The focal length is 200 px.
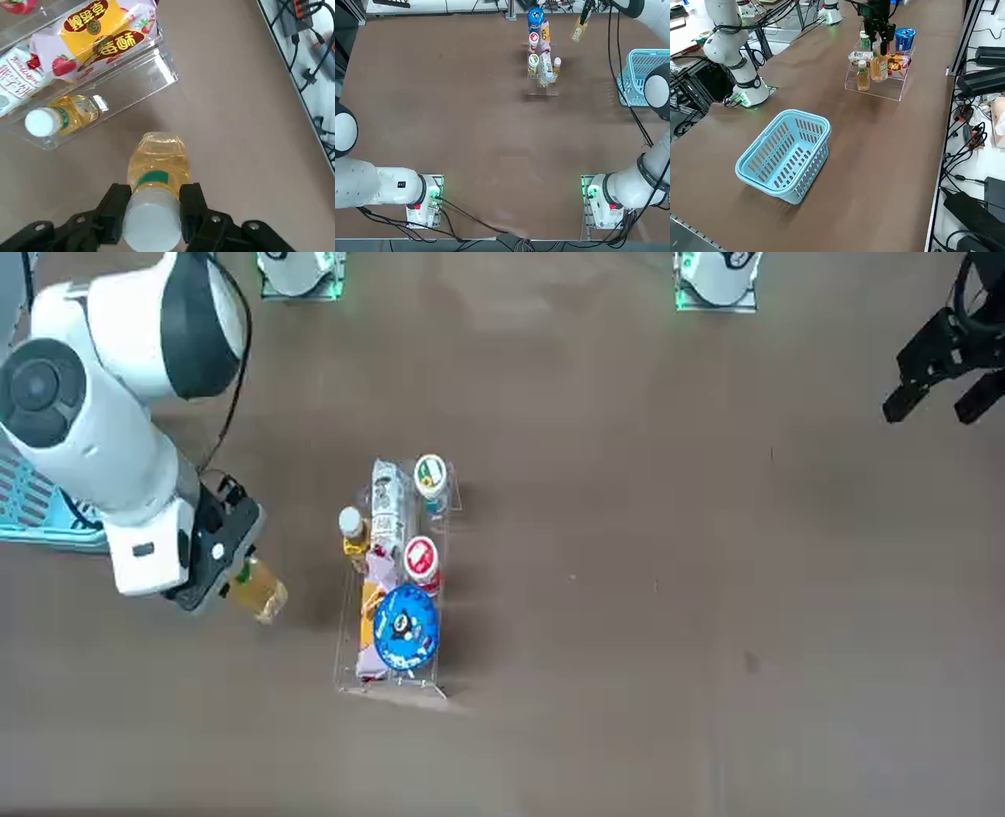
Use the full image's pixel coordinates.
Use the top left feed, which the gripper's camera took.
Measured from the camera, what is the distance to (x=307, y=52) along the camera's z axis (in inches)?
17.54

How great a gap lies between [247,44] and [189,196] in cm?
41.4

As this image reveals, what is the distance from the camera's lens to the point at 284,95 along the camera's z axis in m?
0.46

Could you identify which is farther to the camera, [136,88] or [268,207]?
[268,207]

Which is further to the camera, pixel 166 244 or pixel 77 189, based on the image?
pixel 77 189

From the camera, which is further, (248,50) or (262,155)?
(262,155)

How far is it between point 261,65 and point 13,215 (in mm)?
658

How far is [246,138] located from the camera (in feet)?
1.55

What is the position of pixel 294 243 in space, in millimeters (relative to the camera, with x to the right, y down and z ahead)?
(330, 304, 532)

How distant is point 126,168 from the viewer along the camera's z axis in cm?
46.4

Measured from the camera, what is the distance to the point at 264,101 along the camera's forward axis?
1.506 feet

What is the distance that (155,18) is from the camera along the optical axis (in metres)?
0.27

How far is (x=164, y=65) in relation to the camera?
0.43 metres

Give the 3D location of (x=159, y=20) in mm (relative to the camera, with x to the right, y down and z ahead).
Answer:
(-19, -220, 414)

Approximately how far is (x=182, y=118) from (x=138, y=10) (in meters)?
0.25

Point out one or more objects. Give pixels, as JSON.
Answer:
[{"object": "juice bottle", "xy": [157, 173]}]

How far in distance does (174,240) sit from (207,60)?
0.39m

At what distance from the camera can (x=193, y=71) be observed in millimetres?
436
